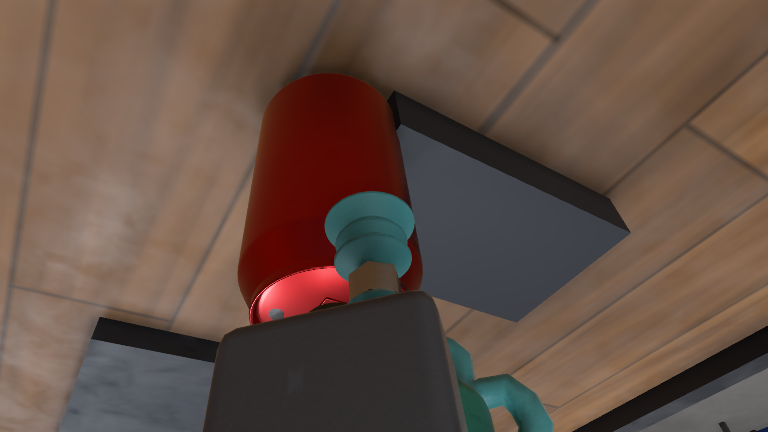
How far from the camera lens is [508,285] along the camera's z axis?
0.310 meters

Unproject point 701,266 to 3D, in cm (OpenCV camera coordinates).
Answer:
(23.7, 3.8, 36.5)

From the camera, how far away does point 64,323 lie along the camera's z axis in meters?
0.346

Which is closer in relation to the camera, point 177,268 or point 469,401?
point 469,401

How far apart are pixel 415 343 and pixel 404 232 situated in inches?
2.70

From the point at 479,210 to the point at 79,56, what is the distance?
20.2 centimetres

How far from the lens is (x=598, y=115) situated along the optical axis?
0.261m

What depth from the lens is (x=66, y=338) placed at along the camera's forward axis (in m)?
0.358

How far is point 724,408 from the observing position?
9.767ft

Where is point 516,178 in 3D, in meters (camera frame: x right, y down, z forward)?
(0.067, -0.019, 0.248)

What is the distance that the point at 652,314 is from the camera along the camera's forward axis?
0.406 m

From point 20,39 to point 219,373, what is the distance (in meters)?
0.218

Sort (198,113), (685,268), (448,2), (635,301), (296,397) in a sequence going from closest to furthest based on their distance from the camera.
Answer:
(296,397)
(448,2)
(198,113)
(685,268)
(635,301)

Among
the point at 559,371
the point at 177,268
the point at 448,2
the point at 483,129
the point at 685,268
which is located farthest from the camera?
the point at 559,371

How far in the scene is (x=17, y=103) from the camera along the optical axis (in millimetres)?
228

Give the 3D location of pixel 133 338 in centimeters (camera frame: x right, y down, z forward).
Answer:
(-17.8, 8.7, 34.6)

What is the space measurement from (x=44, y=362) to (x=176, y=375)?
0.104m

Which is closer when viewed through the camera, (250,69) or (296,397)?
(296,397)

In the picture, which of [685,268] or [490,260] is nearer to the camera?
[490,260]

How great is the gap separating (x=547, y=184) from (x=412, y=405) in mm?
230

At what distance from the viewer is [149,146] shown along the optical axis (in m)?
0.250

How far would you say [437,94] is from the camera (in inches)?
9.60

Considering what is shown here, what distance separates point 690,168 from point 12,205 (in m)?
0.391
